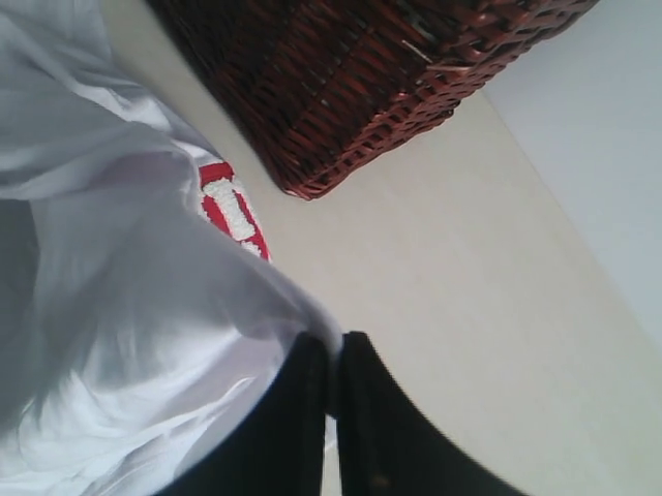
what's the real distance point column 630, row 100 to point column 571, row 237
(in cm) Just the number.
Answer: 16.5
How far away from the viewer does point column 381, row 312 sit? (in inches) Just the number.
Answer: 17.9
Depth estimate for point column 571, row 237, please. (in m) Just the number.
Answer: 0.606
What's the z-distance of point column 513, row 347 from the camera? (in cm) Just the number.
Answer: 50.5
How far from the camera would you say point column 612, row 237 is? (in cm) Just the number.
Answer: 58.5
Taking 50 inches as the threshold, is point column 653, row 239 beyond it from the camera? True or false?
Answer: false
